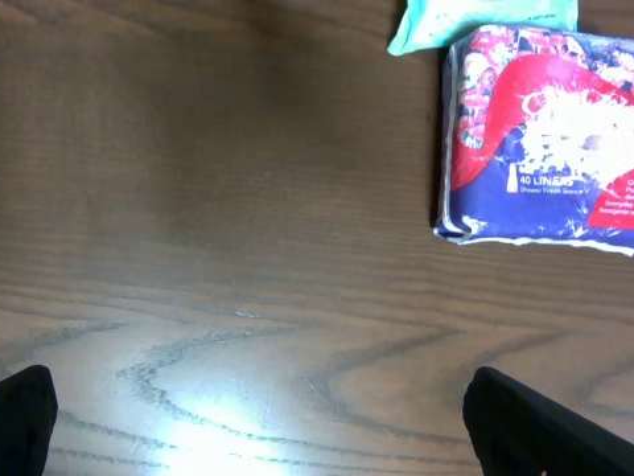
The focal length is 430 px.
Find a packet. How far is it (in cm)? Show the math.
Position in the image: (556, 164)
Edges: (552, 243), (563, 33)
Apparent size = √((563 - 552)² + (243 - 33)²) = 210 px
Actual size ≈ 11.8 cm
Distance from the camera = focal length · actual size / apparent size = 430 · 11.8 / 210 = 24.2 cm
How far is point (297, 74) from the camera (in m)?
0.279
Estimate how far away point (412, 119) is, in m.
0.288
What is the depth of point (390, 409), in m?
0.285
